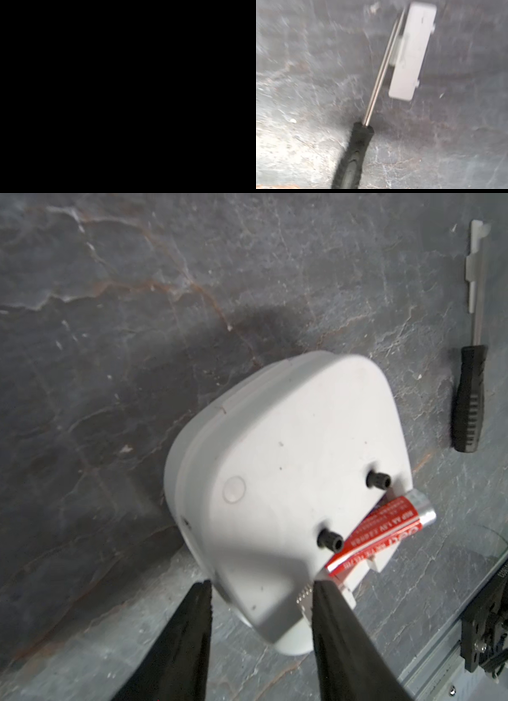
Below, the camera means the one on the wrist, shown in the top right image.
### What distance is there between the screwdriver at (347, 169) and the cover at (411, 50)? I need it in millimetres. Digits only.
93

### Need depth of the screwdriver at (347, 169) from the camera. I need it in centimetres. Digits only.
14.4

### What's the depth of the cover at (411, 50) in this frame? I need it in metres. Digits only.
0.148

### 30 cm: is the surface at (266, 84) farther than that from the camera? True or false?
False

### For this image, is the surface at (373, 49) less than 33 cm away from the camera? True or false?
True

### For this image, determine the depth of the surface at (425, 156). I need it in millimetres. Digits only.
161

